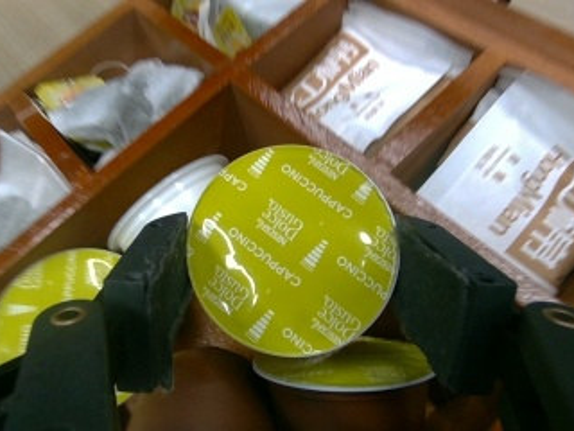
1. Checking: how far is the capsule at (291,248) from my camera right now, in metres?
Maybe 0.087 metres.
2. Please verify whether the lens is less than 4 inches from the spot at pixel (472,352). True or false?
true
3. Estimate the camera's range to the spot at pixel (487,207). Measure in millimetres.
About 120 millimetres from the camera.
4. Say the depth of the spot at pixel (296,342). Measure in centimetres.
Its depth is about 8.2 centimetres.
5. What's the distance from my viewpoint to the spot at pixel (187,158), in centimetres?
14.3 centimetres, roughly.
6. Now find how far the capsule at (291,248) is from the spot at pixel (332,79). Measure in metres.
Roughly 0.089 metres.
